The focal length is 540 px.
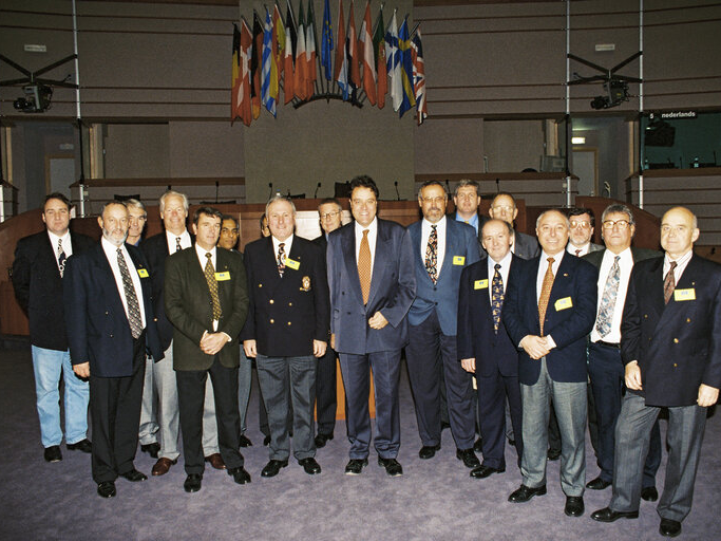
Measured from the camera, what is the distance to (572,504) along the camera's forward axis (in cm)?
269

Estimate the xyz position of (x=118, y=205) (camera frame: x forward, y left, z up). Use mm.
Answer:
(3139, 1395, 375)

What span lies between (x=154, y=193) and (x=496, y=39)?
7362 millimetres

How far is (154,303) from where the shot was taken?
3.34 m

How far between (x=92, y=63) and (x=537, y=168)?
9.13 metres

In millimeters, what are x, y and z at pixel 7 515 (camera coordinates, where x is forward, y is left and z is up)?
(2784, 1801, -1249)

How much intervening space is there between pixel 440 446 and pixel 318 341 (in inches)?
44.3

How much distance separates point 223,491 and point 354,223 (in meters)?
1.74

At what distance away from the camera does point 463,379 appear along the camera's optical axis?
11.2 ft

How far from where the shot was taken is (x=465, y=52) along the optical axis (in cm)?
1054

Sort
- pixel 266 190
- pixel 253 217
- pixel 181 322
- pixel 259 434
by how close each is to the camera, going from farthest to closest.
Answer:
pixel 266 190, pixel 253 217, pixel 259 434, pixel 181 322

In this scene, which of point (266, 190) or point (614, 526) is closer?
point (614, 526)

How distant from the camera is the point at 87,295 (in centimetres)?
304

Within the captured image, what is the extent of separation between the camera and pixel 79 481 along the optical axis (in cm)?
319

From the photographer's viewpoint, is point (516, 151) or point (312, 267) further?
point (516, 151)

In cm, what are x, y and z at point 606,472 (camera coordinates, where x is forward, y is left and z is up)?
(297, -136, -112)

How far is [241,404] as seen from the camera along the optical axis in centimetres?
381

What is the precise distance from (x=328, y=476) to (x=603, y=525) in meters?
1.49

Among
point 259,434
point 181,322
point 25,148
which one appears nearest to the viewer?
point 181,322

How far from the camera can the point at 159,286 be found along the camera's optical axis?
11.2ft

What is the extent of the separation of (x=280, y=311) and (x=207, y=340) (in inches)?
17.8

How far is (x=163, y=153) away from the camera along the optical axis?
11.8 metres

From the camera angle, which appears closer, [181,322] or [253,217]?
[181,322]
